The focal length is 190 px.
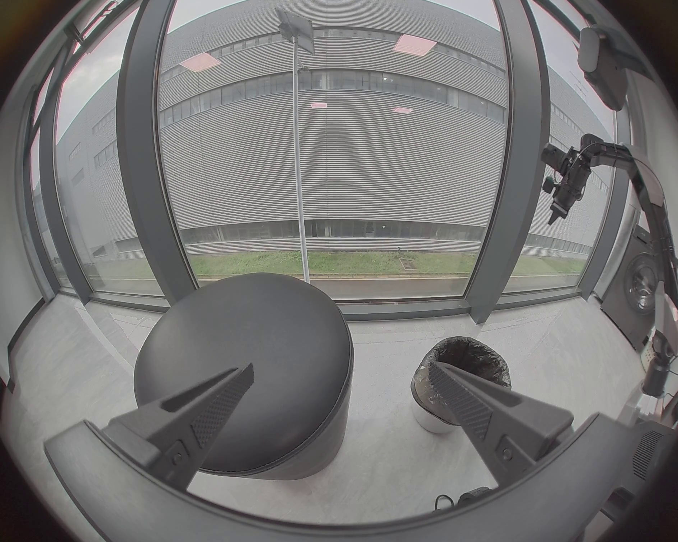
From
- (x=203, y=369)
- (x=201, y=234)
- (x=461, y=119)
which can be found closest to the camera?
(x=203, y=369)

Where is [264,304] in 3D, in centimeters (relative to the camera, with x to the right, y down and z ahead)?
(-10.1, 4.6, 23.9)

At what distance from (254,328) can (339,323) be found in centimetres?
10.4

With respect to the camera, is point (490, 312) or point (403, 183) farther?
point (490, 312)

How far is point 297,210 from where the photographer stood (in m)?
0.631

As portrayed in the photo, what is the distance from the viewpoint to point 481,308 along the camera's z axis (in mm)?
710

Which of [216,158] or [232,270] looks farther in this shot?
[232,270]

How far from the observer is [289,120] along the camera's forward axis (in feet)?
1.547

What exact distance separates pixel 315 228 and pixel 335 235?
3.07 inches

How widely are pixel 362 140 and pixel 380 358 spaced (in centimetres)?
75.0

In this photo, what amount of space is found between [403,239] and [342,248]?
24.0 cm

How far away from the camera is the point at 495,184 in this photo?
576 millimetres

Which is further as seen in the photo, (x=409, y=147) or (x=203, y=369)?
(x=409, y=147)

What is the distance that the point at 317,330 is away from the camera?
0.208m

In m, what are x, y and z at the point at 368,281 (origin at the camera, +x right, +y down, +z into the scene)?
(0.128, 0.043, 0.787)

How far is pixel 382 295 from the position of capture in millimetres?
830

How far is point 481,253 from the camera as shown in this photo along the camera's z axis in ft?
2.336

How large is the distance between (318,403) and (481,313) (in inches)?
34.74

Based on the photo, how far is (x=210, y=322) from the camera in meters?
0.209

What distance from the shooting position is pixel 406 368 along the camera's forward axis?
0.597 meters

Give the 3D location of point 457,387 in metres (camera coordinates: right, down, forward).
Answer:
(0.055, 0.053, 0.067)

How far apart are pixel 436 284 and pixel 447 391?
0.839 meters

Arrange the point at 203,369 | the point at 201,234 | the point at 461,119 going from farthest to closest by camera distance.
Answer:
the point at 201,234, the point at 461,119, the point at 203,369
